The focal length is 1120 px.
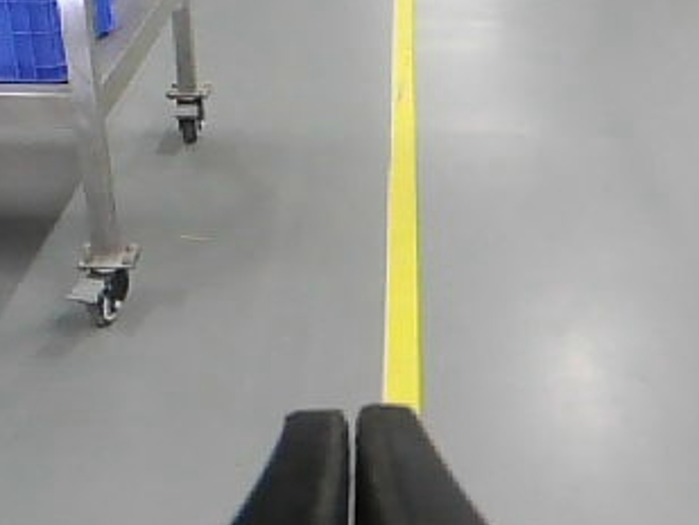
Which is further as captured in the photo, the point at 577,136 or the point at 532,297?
the point at 577,136

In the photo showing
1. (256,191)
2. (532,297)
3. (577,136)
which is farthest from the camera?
(577,136)

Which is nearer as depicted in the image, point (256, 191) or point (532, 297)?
point (532, 297)

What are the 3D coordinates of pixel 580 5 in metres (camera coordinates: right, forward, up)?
(0.695, 3.360, 0.778)

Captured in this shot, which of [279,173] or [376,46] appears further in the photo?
[376,46]

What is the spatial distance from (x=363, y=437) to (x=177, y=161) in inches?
92.67

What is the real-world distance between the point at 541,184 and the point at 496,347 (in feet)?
2.01

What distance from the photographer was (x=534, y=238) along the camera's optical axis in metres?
2.12

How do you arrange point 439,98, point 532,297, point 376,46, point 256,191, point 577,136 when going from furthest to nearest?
point 376,46, point 439,98, point 577,136, point 256,191, point 532,297

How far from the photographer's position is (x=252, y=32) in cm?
317.5

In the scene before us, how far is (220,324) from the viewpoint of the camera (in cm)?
186.4

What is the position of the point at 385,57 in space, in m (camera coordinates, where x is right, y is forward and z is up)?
(0.095, 2.984, 0.552)

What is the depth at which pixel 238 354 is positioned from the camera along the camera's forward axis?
1.79m

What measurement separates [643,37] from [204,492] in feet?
6.93

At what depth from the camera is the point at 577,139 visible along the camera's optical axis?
8.240ft

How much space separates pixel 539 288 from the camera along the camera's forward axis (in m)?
1.96

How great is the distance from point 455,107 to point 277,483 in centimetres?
263.0

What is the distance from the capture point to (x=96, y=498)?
1.51 m

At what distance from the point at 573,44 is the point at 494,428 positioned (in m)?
1.71

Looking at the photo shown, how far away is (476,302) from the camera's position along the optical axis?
192.2 centimetres

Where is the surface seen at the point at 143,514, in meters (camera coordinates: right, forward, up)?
(-0.270, 1.477, -0.330)

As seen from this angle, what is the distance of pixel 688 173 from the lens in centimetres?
235.8

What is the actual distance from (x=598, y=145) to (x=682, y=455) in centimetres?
104.8
